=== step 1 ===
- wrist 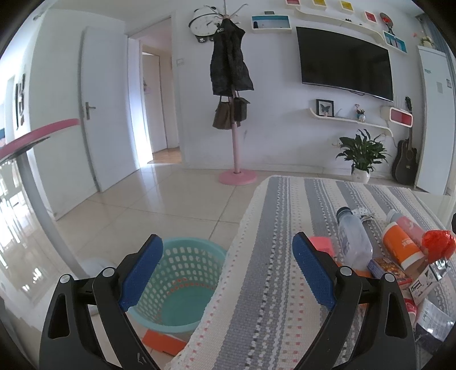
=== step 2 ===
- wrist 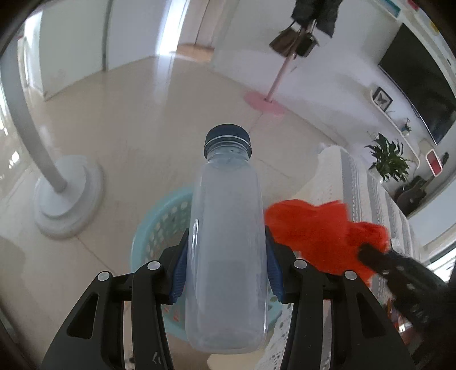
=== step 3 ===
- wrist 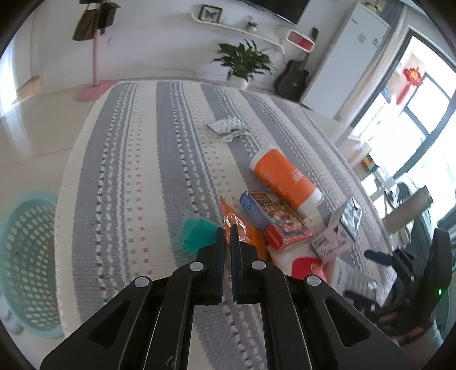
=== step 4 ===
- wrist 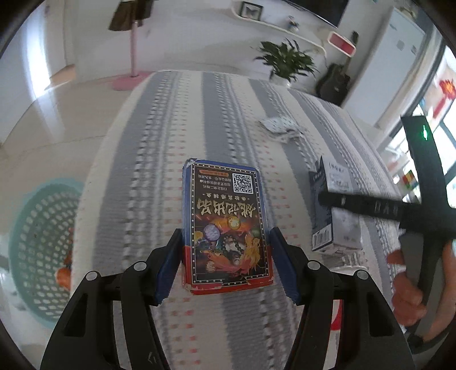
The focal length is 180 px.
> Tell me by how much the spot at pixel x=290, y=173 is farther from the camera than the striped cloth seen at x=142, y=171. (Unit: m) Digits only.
0.05
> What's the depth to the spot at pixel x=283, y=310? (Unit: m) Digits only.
0.12
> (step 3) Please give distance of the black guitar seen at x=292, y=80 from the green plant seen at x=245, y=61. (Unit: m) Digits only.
0.81
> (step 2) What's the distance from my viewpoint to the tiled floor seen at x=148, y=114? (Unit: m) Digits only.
0.87
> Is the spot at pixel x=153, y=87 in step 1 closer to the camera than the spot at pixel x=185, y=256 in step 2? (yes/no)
No.
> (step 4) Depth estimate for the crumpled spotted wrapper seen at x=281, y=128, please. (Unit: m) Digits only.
0.27
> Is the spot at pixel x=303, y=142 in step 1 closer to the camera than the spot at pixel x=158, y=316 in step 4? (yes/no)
No.
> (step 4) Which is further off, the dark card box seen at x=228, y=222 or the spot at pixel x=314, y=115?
spot at pixel x=314, y=115
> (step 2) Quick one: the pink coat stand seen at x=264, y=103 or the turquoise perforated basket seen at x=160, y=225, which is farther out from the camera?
pink coat stand
